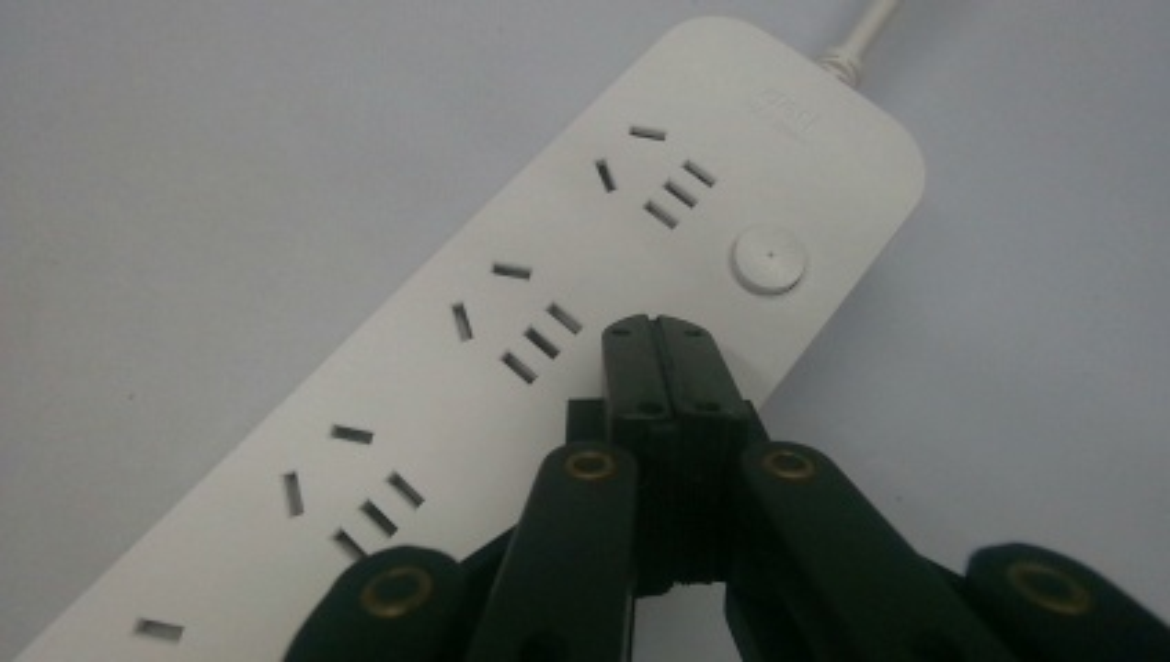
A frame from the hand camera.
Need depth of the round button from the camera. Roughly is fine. Approx. 12 cm.
